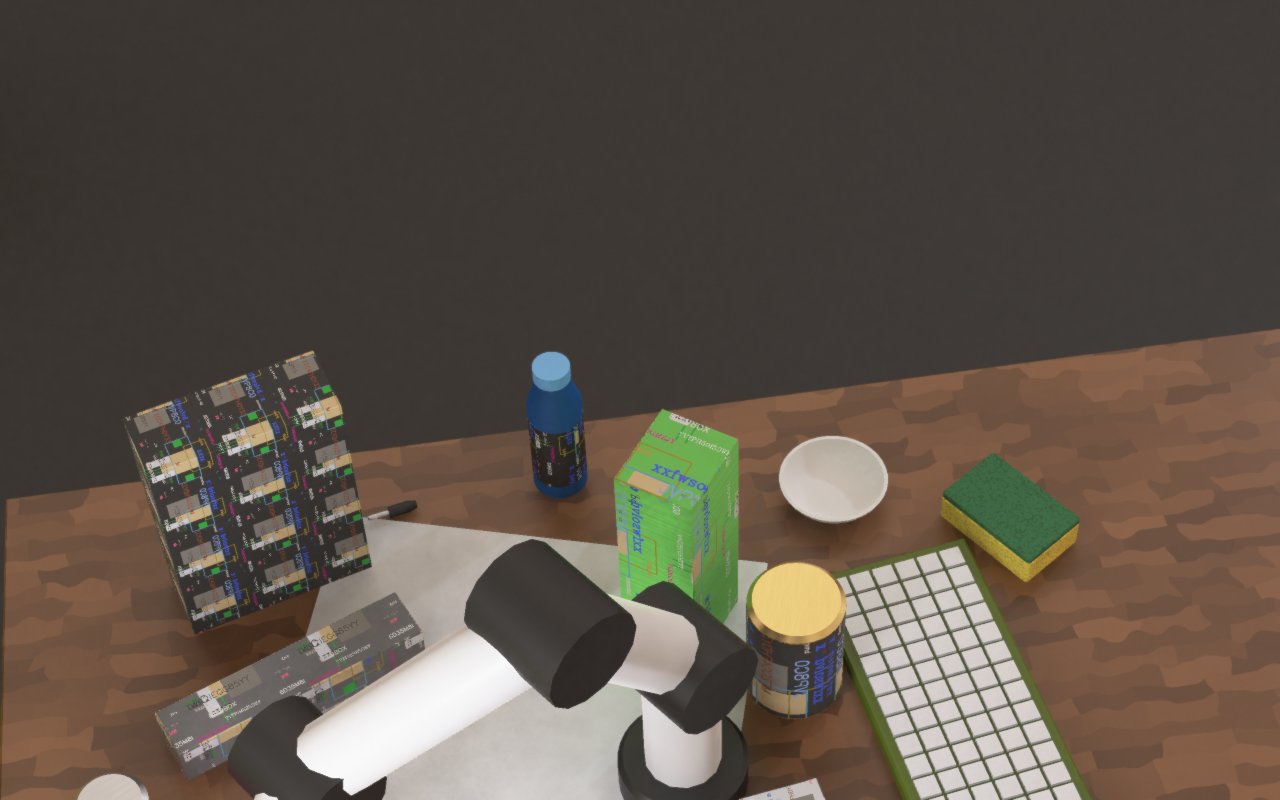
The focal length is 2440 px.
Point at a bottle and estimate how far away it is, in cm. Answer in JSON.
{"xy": [556, 428], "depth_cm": 194.2}
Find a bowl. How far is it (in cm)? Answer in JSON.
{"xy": [833, 479], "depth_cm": 201.1}
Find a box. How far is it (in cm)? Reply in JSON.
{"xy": [680, 513], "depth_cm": 175.2}
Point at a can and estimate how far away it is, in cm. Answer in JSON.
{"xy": [796, 639], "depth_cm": 178.4}
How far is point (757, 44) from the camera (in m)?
3.381
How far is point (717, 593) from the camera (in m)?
1.880
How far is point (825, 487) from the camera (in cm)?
200.6
